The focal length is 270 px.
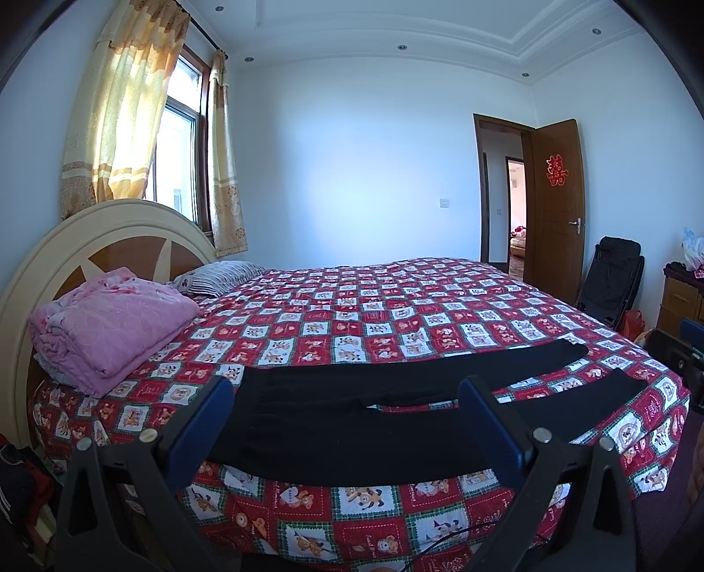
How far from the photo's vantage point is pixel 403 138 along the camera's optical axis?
228.9 centimetres

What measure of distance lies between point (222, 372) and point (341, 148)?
2408 millimetres

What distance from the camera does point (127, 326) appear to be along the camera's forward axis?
21.85 inches

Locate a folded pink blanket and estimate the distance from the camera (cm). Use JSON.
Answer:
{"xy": [115, 326], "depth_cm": 51.4}

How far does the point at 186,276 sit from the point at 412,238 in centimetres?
208.4

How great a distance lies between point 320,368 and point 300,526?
37.2cm

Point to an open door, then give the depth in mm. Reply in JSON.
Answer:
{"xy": [557, 207], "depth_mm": 2061}

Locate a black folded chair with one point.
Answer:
[612, 282]

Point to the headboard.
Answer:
[88,238]

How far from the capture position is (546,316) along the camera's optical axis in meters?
0.77

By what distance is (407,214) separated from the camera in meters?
2.52

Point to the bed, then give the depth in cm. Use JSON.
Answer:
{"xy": [396, 308], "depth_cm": 96.6}

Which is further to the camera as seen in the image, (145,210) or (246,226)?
(246,226)

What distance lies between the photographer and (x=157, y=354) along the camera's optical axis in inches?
25.95

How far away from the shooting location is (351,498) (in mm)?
301

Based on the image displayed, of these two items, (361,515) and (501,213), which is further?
(501,213)

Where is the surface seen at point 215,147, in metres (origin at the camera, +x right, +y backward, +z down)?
(-1.002, -1.684, -1.194)

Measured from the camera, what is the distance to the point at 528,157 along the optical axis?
234.9cm

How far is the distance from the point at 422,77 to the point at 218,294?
2874 mm

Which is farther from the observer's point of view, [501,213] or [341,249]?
[501,213]

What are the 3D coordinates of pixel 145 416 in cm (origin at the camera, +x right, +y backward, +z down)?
(-41.2, -40.8, 24.2)

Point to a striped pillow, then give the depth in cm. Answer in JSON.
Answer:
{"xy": [220, 275], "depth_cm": 136.0}

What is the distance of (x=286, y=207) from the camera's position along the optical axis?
8.156ft
